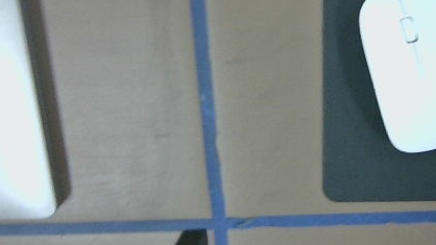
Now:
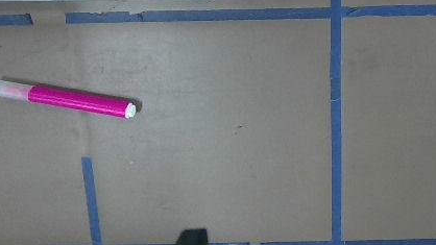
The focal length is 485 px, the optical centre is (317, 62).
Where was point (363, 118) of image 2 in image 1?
out of view
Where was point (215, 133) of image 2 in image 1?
out of view
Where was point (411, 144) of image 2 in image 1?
out of view
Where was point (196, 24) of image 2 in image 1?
[39, 240]
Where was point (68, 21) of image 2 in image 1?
out of view
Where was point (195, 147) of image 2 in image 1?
out of view
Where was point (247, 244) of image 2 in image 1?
out of view
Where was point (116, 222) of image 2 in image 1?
out of view
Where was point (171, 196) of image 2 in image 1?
out of view
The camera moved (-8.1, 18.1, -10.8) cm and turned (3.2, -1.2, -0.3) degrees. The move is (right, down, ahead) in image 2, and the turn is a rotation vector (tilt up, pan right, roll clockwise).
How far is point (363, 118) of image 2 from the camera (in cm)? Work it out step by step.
Match in image 1: out of view, so can't triangulate
Depth ≈ 47.0 cm
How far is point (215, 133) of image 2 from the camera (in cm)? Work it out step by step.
Match in image 1: out of view, so can't triangulate
Depth ≈ 47.3 cm
